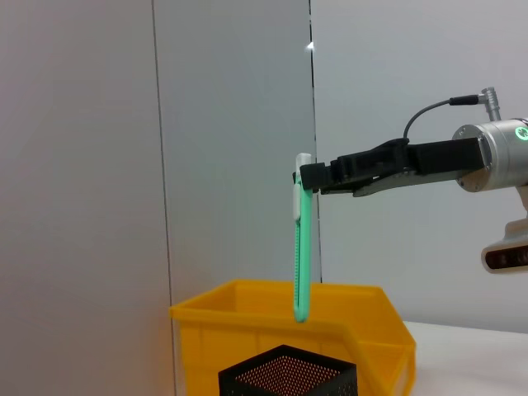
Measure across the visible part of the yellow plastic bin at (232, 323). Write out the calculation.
True size ≈ 23.8 cm
Edges: (181, 338), (412, 338)
Size in the image = 412 − 181 = 231 px
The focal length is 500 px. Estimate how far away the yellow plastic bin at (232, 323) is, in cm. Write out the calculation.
Depth = focal length × true size ÷ size in the image = 500 × 23.8 ÷ 231 = 51.5 cm
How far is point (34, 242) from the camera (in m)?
0.42
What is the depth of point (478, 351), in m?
0.65
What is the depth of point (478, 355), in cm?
64.0
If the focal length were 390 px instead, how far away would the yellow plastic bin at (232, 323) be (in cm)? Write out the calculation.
Depth = focal length × true size ÷ size in the image = 390 × 23.8 ÷ 231 = 40.2 cm
